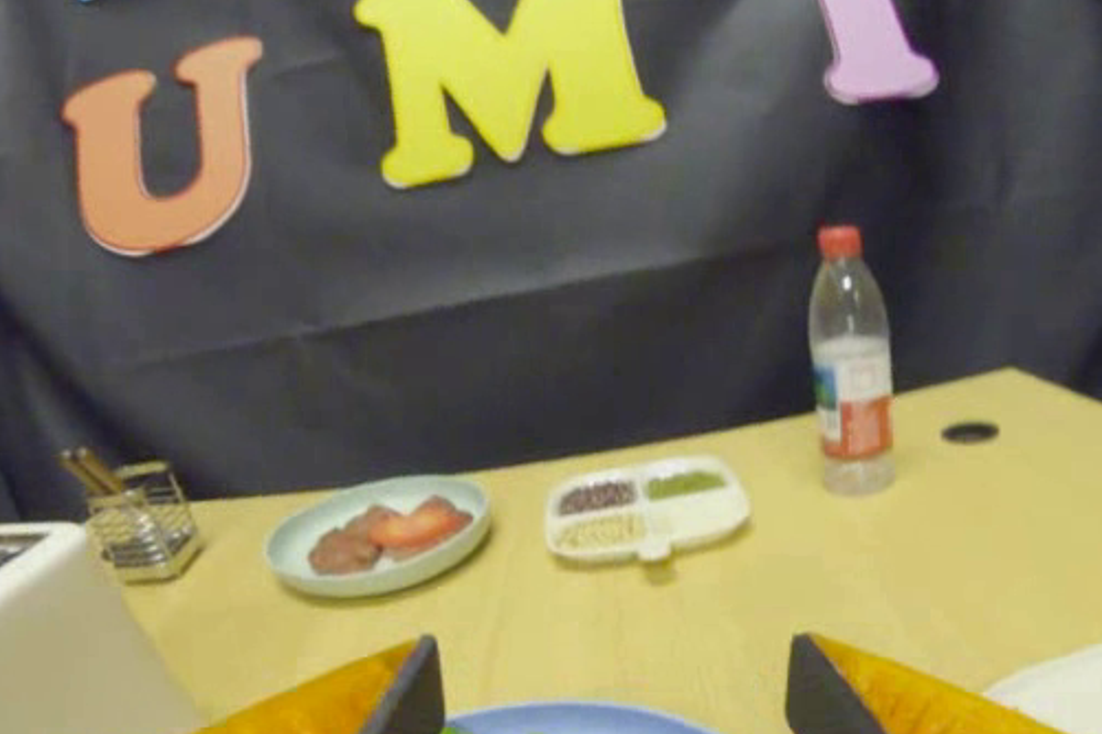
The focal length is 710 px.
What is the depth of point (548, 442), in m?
0.881
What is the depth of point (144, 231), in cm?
78.0
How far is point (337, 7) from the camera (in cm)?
78.8
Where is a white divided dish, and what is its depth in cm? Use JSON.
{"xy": [658, 524], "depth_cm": 53.4}
